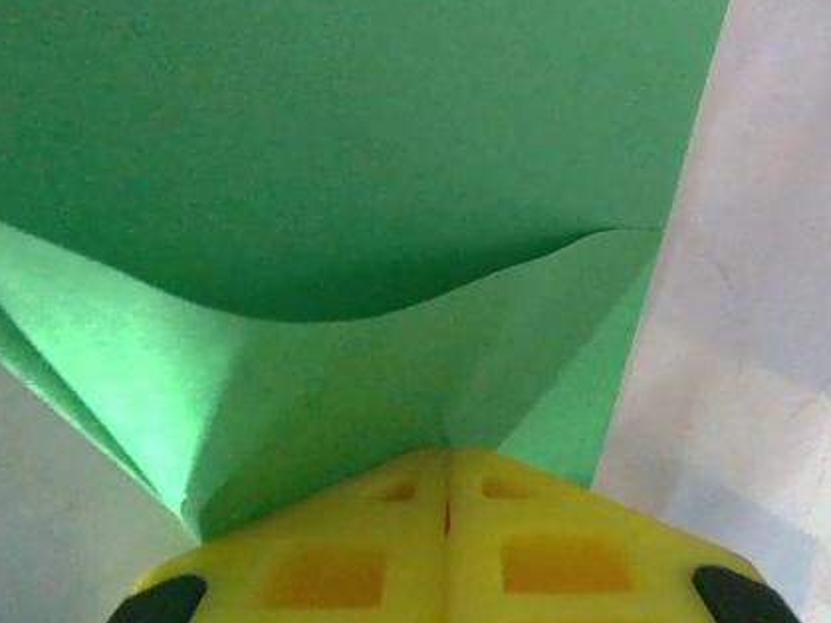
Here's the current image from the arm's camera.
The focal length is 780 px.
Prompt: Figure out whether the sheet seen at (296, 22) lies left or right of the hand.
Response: left

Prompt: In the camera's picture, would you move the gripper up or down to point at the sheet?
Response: up

